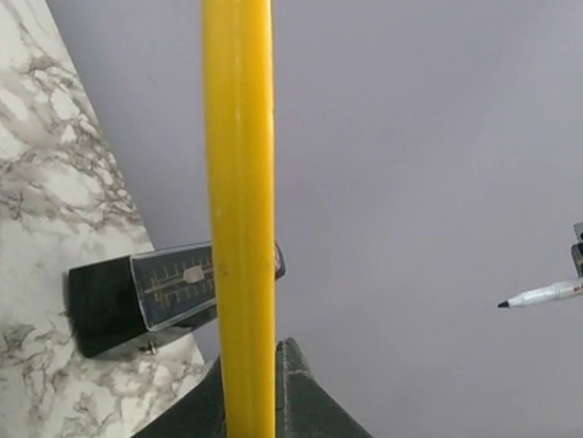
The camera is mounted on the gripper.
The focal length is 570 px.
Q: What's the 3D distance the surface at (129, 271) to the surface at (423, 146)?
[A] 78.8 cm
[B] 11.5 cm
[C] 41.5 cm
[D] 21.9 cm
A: [C] 41.5 cm
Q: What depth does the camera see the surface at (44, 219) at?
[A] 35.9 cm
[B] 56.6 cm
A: [B] 56.6 cm
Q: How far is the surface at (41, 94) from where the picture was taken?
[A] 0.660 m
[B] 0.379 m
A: [A] 0.660 m
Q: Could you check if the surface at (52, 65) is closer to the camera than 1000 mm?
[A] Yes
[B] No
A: [A] Yes
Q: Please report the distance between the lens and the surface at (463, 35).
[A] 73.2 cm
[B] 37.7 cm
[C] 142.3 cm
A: [A] 73.2 cm
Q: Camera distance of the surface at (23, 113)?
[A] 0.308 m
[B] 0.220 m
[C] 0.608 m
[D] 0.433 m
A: [C] 0.608 m
